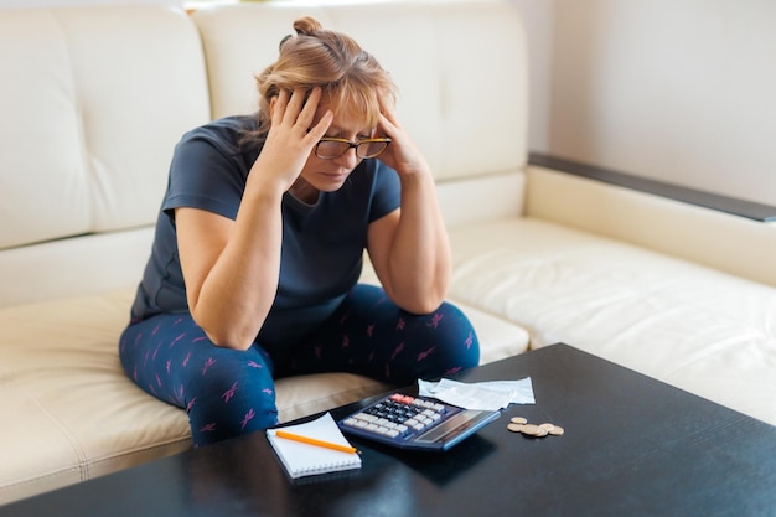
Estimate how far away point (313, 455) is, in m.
1.330
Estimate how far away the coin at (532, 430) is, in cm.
142.1
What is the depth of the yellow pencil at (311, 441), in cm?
135.1
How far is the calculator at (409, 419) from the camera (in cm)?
140.6
